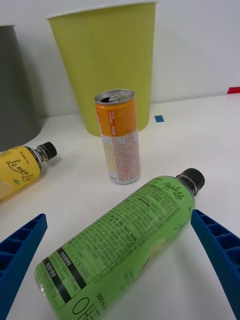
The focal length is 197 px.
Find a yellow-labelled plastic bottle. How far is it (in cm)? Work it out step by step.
Position in the image: (17, 170)
Edge pixels: (11, 148), (32, 181)
Apparent span = sqrt((32 - 11)^2 + (181 - 148)^2) = 39 px
Actual span: about 6.2 cm
Depth = focal length * actual span / apparent span = 197 * 6.2 / 39 = 31.3 cm
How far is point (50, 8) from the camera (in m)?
0.429
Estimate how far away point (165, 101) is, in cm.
56.8
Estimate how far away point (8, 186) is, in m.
0.296
